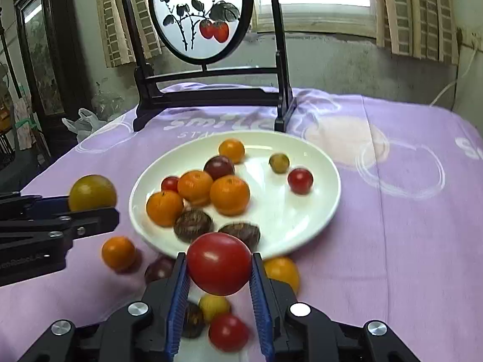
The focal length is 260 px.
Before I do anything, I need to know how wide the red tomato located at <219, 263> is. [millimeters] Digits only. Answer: 28
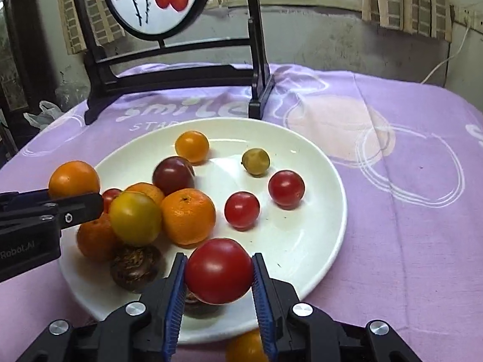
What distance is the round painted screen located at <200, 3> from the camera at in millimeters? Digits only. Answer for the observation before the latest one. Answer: 408
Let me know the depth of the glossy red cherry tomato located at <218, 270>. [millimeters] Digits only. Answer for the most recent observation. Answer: 104
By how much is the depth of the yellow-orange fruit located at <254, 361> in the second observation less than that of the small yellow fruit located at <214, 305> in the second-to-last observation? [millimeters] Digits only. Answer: 81
